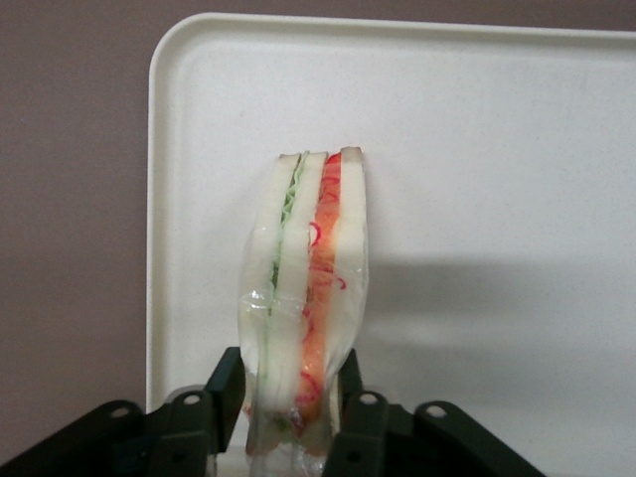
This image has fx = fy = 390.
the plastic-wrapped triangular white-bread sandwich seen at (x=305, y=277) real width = 5 centimeters.
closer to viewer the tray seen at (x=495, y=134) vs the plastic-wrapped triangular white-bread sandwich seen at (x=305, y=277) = The plastic-wrapped triangular white-bread sandwich.
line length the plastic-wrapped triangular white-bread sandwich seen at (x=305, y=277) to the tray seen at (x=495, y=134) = 14 centimeters.
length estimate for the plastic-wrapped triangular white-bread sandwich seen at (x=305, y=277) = 13 centimeters.
